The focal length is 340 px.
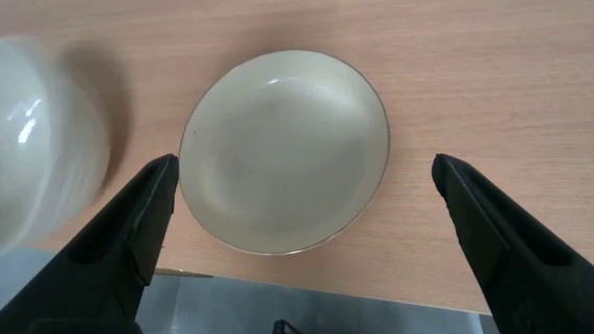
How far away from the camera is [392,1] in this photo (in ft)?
0.917

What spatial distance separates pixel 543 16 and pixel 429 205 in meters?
0.160

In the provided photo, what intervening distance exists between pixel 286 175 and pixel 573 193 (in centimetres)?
17.4

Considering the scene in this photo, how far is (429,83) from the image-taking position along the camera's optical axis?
0.246 m

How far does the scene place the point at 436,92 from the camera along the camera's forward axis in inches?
9.54

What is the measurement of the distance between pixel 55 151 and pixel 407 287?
0.242 metres

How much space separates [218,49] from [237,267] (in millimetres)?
191

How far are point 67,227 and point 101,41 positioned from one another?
0.640 ft

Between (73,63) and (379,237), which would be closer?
(379,237)

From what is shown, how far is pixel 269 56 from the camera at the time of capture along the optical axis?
25.1 centimetres

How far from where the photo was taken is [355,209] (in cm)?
22.2

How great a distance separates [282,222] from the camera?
229 mm

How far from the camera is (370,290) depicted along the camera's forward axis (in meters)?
0.210

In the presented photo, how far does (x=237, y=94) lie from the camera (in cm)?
26.6

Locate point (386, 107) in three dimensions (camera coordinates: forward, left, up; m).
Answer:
(0.247, -0.064, 0.042)

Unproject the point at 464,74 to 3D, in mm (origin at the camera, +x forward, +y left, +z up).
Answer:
(242, -117, 65)

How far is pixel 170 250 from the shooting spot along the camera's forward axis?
246 mm

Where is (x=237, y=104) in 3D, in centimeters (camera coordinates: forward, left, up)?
(27.0, 4.8, 5.0)

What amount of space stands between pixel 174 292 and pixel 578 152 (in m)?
1.069

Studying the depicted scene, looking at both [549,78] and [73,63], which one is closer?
[549,78]
